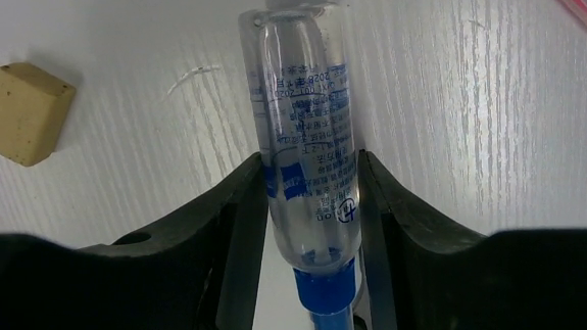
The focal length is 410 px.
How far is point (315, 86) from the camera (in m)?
0.118
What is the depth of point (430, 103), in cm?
14.3
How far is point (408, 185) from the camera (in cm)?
15.3
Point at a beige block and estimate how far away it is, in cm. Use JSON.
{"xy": [35, 98], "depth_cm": 14.0}
